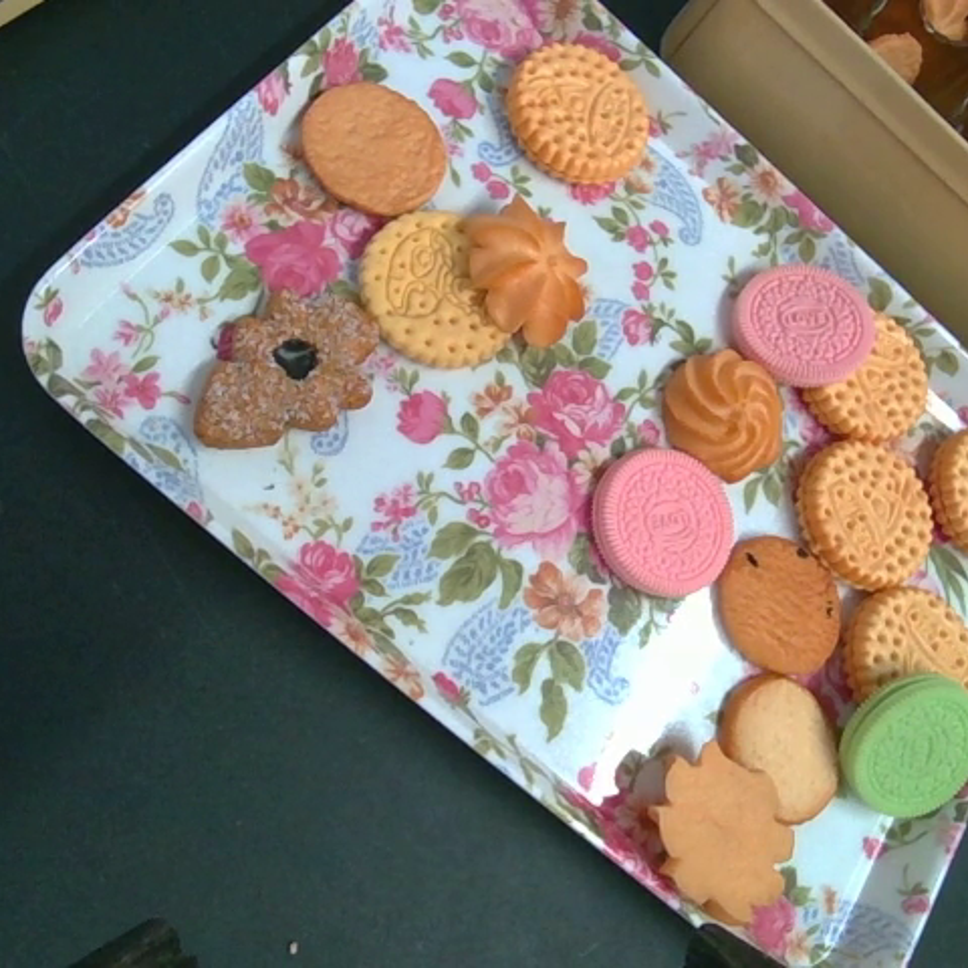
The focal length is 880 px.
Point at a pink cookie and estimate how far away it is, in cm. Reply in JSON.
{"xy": [662, 505], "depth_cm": 25.9}
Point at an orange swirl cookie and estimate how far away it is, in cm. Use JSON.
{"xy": [720, 392], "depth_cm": 26.8}
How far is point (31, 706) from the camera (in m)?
0.207
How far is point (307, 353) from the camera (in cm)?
23.2
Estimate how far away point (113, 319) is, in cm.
23.0
